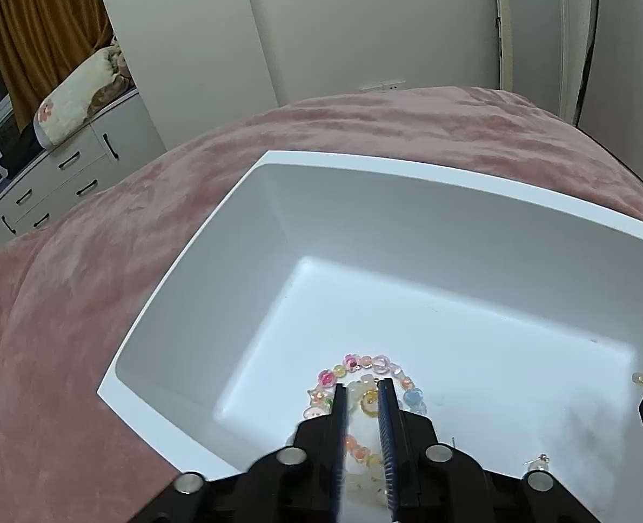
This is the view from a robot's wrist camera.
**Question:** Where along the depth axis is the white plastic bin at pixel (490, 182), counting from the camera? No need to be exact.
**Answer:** I'd estimate 15 centimeters.

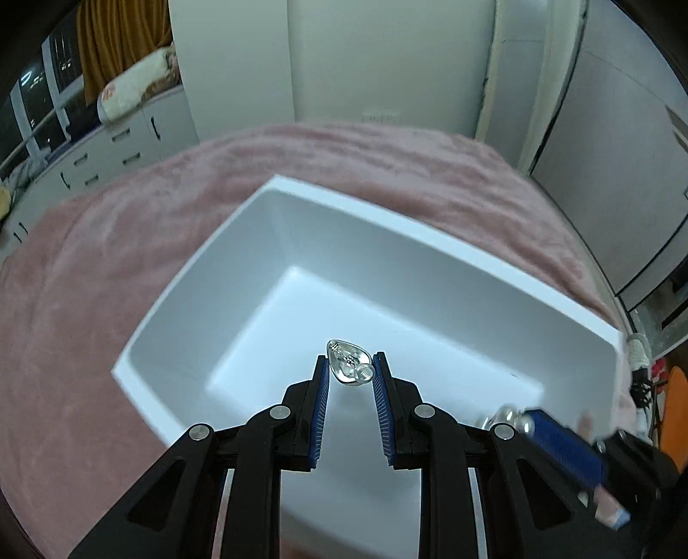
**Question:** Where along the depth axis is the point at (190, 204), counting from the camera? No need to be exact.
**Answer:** I'd estimate 29 centimeters.

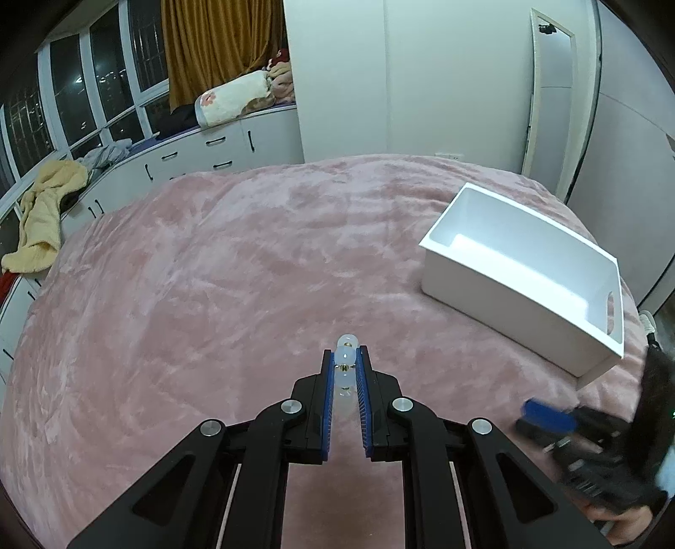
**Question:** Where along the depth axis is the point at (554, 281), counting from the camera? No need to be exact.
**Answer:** I'd estimate 33 centimeters.

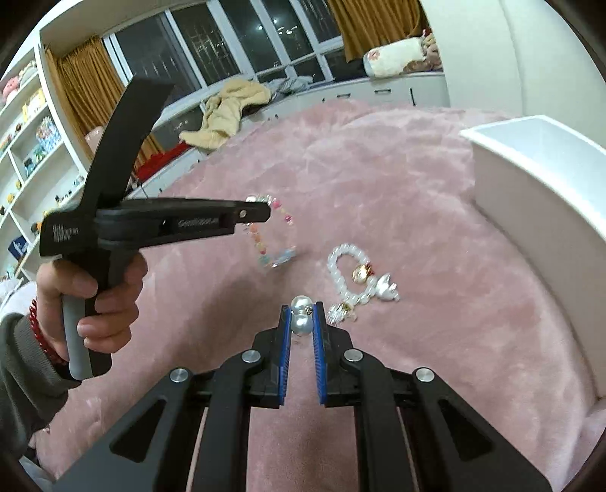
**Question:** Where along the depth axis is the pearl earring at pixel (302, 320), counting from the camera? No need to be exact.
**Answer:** I'd estimate 12 centimeters.

